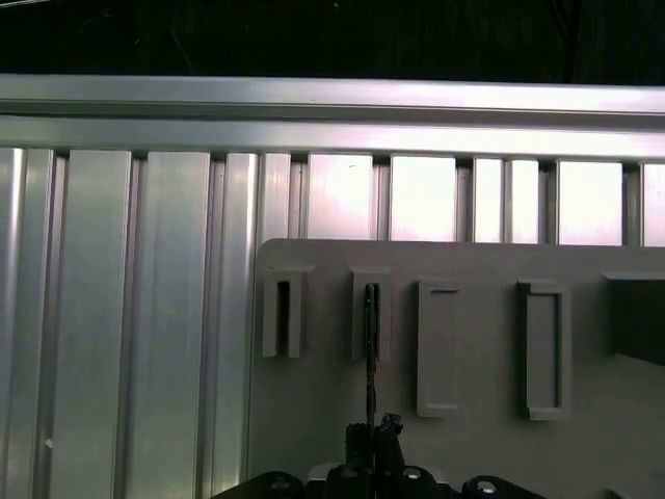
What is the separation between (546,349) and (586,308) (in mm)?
30

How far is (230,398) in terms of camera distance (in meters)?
0.193

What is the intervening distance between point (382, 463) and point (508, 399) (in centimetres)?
9.4

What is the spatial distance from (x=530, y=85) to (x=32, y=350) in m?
0.270

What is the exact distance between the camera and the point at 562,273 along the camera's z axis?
0.613ft

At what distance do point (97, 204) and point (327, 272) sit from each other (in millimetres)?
117

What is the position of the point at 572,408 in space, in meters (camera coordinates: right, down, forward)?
(0.109, 0.070, 0.184)

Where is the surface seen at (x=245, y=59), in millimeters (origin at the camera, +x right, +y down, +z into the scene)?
(-210, -469, 988)

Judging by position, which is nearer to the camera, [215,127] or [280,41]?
[215,127]

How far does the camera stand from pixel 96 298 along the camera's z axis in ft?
0.643

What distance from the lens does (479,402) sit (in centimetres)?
18.6

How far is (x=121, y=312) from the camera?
7.70 inches

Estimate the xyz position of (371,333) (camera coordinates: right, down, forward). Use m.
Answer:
(0.016, 0.033, 0.170)

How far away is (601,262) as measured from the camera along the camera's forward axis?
18.7 centimetres

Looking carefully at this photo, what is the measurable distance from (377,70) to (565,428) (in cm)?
95.1

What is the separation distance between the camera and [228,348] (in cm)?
19.4

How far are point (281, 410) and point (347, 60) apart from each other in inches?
37.80

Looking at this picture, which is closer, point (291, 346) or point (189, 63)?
point (291, 346)

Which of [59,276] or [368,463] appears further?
[59,276]

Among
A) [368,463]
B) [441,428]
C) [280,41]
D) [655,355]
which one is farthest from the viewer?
[280,41]

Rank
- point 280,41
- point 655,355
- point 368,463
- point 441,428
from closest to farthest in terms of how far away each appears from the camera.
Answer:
point 368,463 < point 655,355 < point 441,428 < point 280,41

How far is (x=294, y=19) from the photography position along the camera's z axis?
99.1 centimetres

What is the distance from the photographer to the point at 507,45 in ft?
3.214
